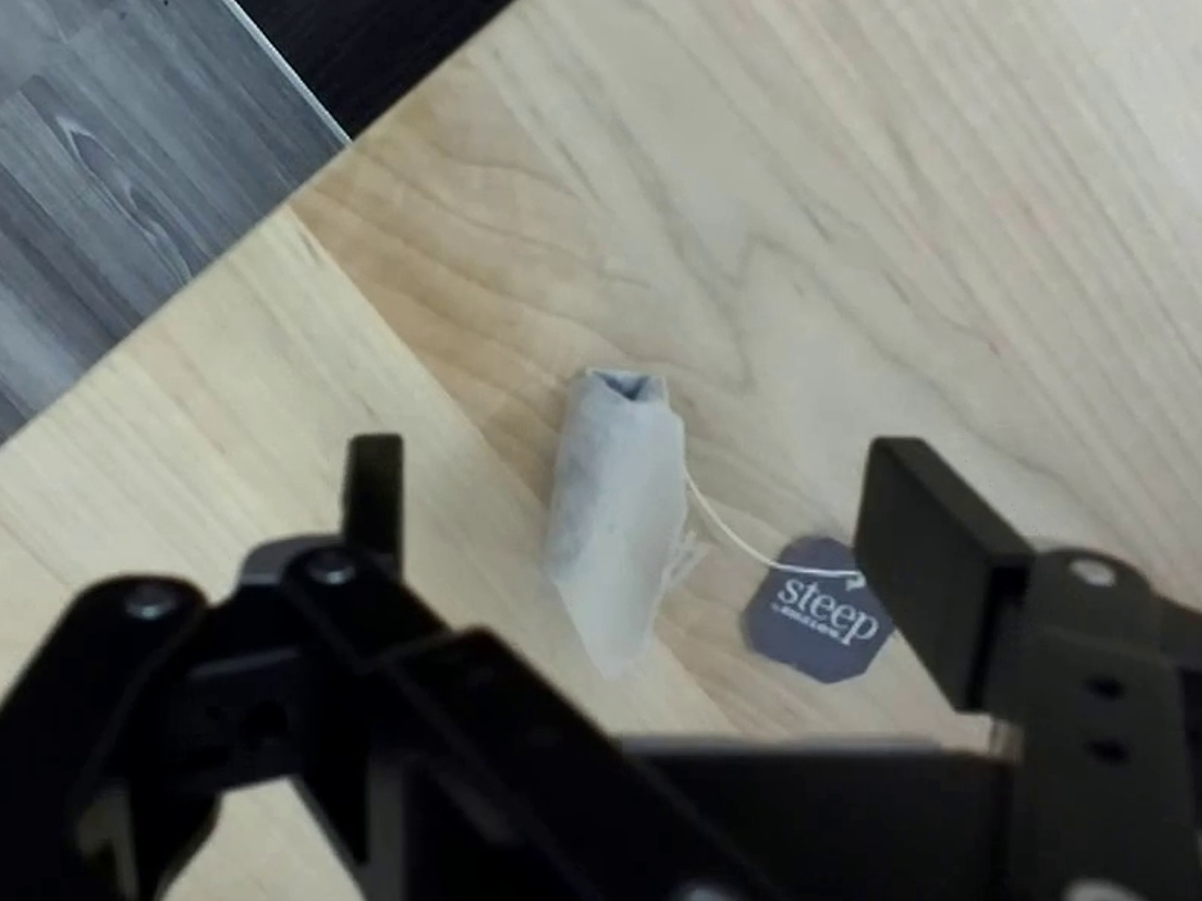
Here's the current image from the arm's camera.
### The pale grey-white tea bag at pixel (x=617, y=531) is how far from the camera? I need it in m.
0.195 m

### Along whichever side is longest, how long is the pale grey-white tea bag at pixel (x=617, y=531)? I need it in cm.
5.8 cm

